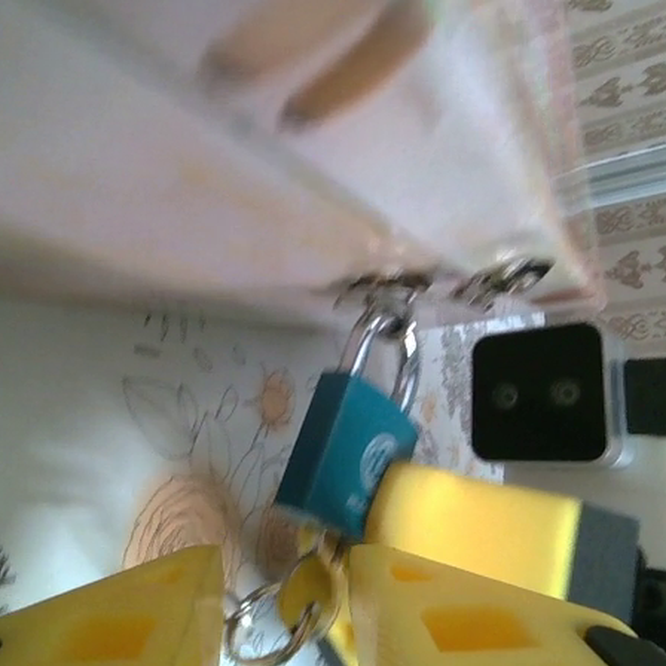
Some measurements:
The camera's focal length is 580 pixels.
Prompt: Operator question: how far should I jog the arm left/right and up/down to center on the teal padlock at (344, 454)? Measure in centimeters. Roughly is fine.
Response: 1 centimetre to the right; 2 centimetres up.

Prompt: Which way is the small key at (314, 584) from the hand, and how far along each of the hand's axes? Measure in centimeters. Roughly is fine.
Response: 0 centimetres to the right; 1 centimetre down; 1 centimetre forward.

